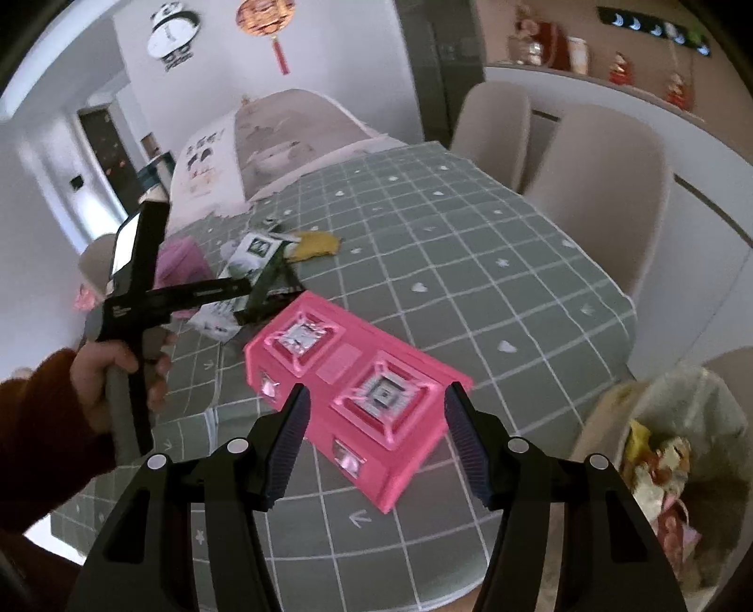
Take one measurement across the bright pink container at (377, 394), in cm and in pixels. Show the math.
Real size: about 10.0 cm
Edges: (309, 440), (385, 332)
Size in the image = sqrt((385 - 309)^2 + (440 - 332)^2) = 132 px
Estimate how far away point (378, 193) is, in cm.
45.4
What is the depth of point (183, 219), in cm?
64.3
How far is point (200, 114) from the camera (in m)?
1.283
